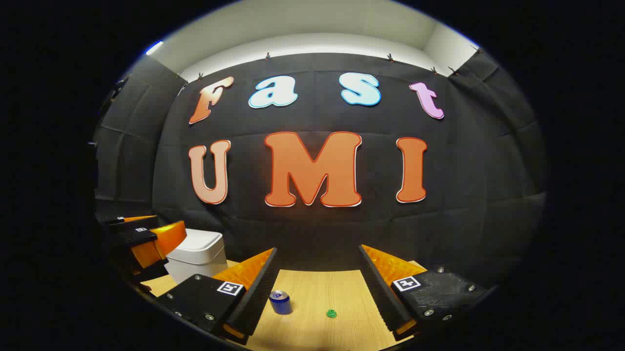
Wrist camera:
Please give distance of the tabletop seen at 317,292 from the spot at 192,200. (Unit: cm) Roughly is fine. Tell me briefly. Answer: Best guess: 77cm.
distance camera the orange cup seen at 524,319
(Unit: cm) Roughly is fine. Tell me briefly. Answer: I'd need a view that shows the orange cup, and this one doesn't.
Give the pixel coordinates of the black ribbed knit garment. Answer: I can't find the black ribbed knit garment in this picture.
